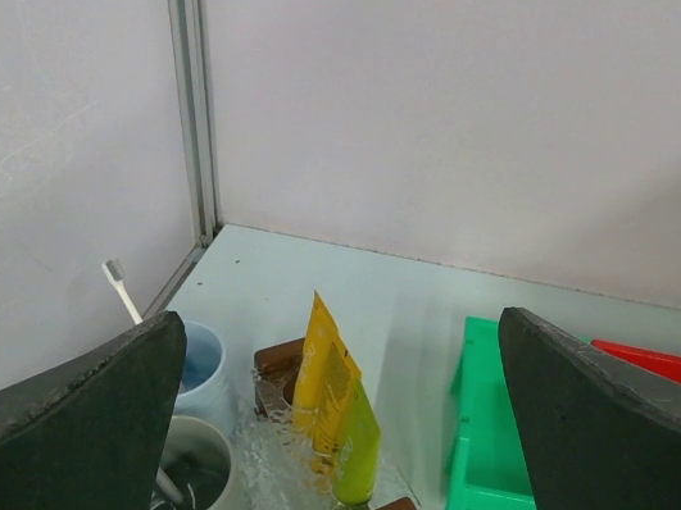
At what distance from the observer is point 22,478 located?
0.08 metres

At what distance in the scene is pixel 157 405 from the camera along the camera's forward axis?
12.8 centimetres

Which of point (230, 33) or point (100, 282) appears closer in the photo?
point (100, 282)

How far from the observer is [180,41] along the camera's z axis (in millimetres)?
628

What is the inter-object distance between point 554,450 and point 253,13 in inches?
23.89

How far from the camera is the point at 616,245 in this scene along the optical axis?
674 millimetres

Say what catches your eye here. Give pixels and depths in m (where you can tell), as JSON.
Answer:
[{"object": "pale blue mug", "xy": [198, 377]}, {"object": "green tube", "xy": [358, 446], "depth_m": 0.365}, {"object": "grey mug", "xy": [189, 481], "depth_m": 0.436}, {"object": "yellow tube", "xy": [325, 369], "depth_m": 0.417}]

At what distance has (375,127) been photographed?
0.66m

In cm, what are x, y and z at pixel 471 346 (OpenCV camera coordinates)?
(12.2, 8.5, 51.1)

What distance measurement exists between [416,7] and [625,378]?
0.55 meters

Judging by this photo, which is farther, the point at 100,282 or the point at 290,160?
the point at 290,160

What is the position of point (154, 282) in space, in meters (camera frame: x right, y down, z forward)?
(-0.233, 0.035, 0.694)

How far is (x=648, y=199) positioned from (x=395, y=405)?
37.9 cm

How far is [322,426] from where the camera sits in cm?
43.1

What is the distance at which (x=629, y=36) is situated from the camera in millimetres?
541

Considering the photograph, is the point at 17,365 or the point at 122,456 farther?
the point at 17,365

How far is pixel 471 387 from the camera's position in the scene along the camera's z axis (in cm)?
47.1

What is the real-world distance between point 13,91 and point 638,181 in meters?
0.62
